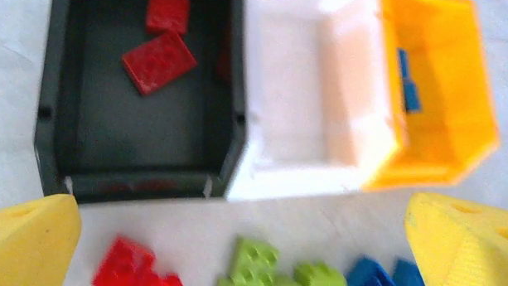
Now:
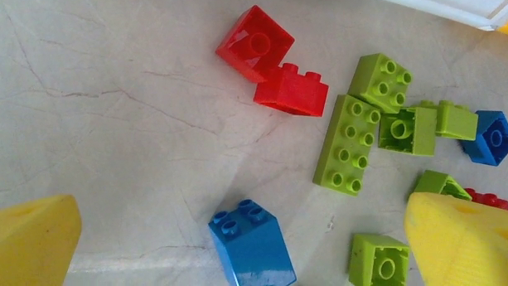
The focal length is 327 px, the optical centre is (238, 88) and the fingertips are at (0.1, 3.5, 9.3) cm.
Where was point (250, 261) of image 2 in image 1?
out of view
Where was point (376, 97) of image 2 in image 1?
[244, 282]
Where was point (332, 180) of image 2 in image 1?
out of view
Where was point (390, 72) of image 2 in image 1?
[253, 258]
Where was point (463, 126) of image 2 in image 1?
out of view
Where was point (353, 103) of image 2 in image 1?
out of view
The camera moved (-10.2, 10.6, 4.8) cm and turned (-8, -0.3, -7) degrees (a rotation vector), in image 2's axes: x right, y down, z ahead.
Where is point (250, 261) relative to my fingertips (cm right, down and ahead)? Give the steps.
Same point in image 1: out of view, so can't triangulate
Depth by eye ≈ 16.6 cm
Right of the camera = (x - centre x) * depth / focal length = (250 - 238) * 16.6 / 327 = 0.6 cm
Down from the camera = (y - centre y) * depth / focal length = (261 - 88) * 16.6 / 327 = 8.8 cm
From the fingertips = (right, down, depth) - fingertips = (0.6, 8.8, 16.6) - (0.1, 3.5, 9.3) = (0.5, 5.3, 7.3) cm
Would closing now pinch that exact spot? no
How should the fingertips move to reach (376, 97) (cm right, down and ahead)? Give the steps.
Same point in image 1: (244, 282)
Lens distortion: small
Without the rotation = (244, 282) rotated by (8, 0.3, 7) degrees = (226, 224)
Disparity in x = 226 - 376 = -150 px
Pixels from centre = 226 - 238 = -12 px
Depth = (focal length * move right - pixels from centre * move ahead) / disparity = (327 * (-10.2) - (-12) * 4.8) / (-150) = (-3335.4 - (-57.6)) / (-150) = -3277.8 / (-150) = 21.9 cm
Right of the camera = (x - centre x) * depth / focal length = (376 - 238) * 21.9 / 327 = 9.2 cm
Down from the camera = (y - centre y) * depth / focal length = (97 - 88) * 21.9 / 327 = 0.6 cm
From the fingertips = (right, down, depth) - fingertips = (9.2, 0.6, 21.9) - (0.1, 3.5, 9.3) = (9.1, -2.9, 12.6) cm
Would closing now pinch that exact spot? no
